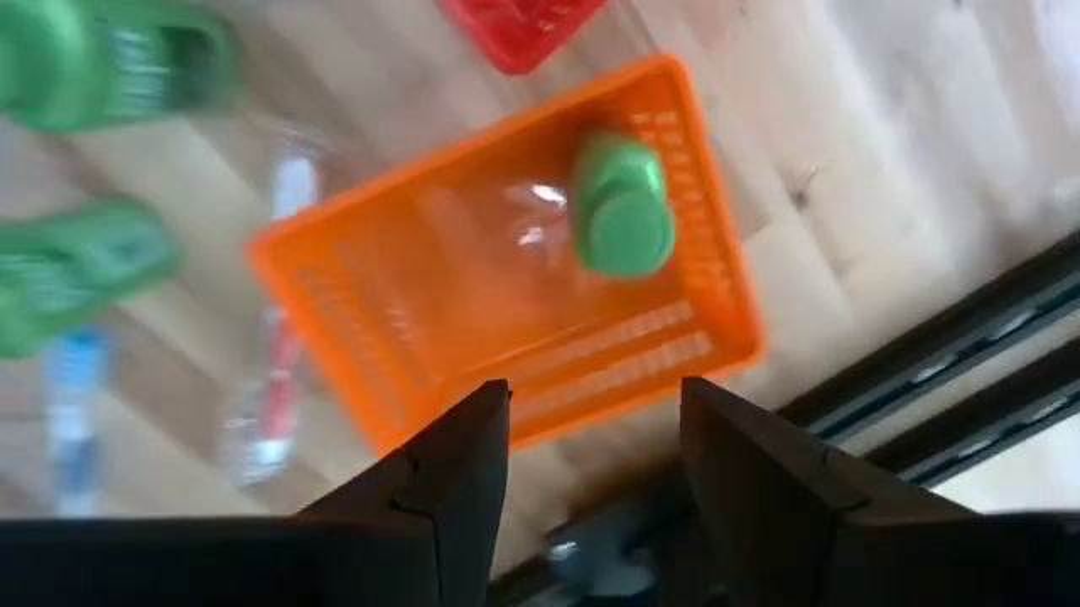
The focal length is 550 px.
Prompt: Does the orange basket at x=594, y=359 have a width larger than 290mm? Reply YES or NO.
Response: NO

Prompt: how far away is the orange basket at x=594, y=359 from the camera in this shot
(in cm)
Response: The depth is 24.0cm.

